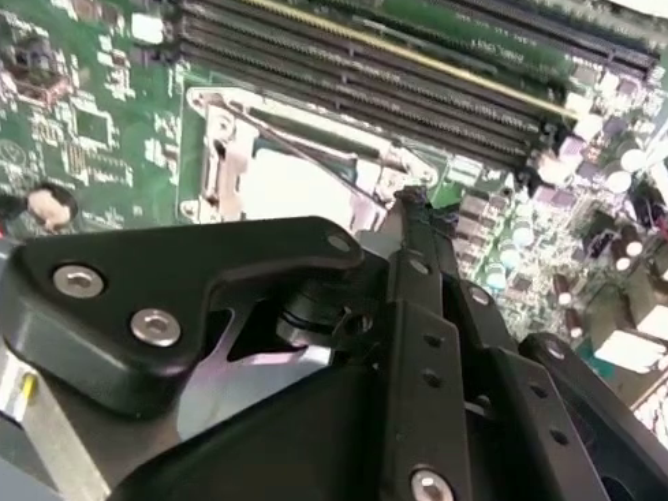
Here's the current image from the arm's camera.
closest to lens, the point at column 637, row 127 or the point at column 376, row 464 - the point at column 376, row 464
spatial distance the point at column 171, row 108 to the point at column 443, row 224 - 12.8 centimeters
the point at column 443, row 224 observed depth - 15.2 centimeters
